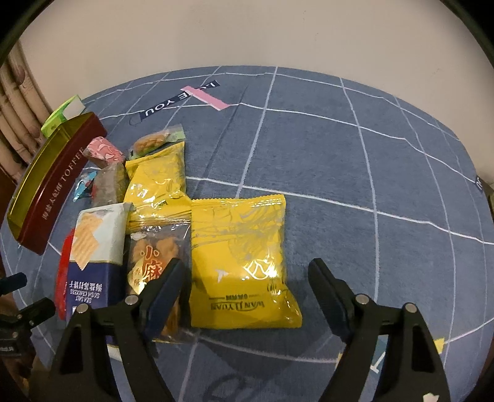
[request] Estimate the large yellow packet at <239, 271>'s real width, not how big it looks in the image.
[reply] 2.3 in.
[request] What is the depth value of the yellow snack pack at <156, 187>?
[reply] 5.8 in.
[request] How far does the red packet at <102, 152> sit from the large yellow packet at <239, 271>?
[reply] 7.4 in.
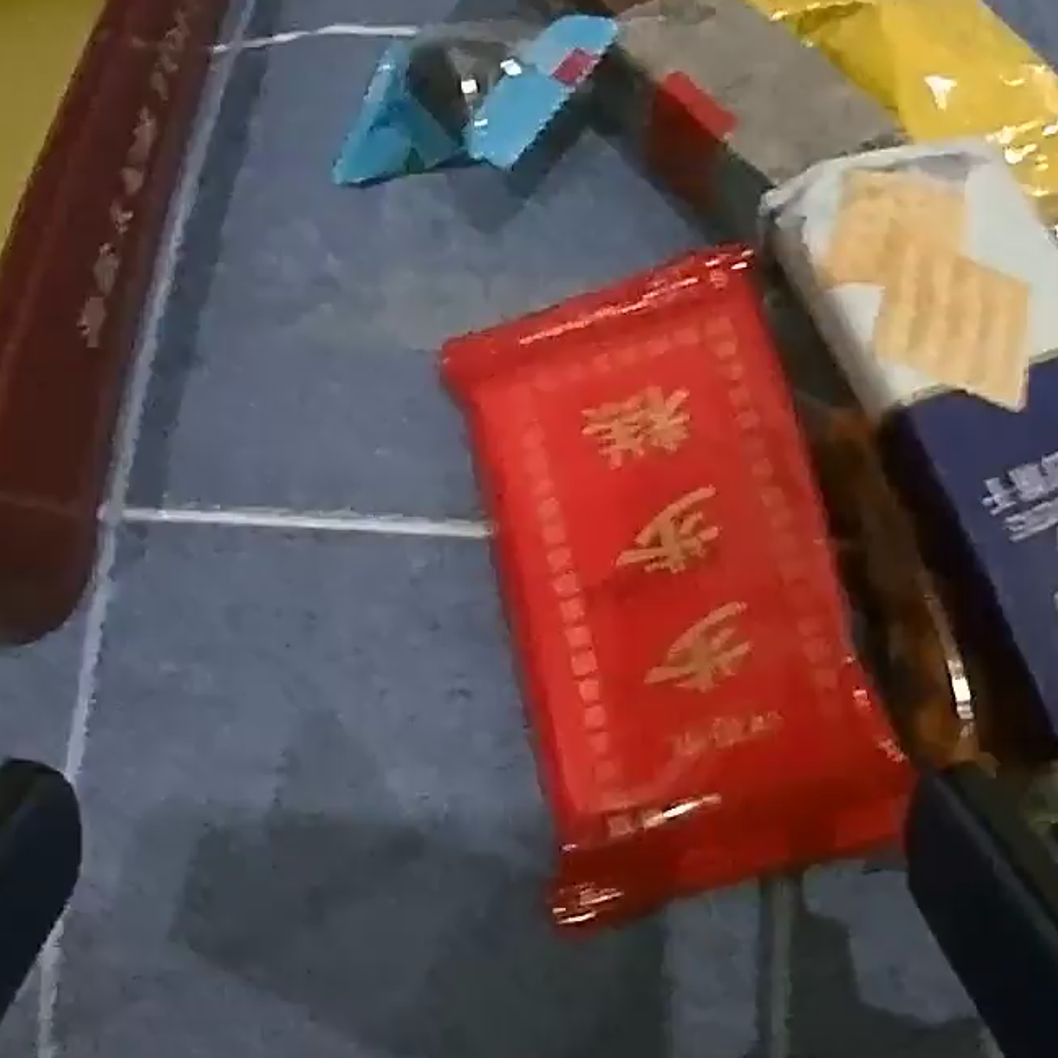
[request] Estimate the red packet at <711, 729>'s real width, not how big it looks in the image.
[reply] 2.0 in.
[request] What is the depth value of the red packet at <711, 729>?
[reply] 5.6 in.
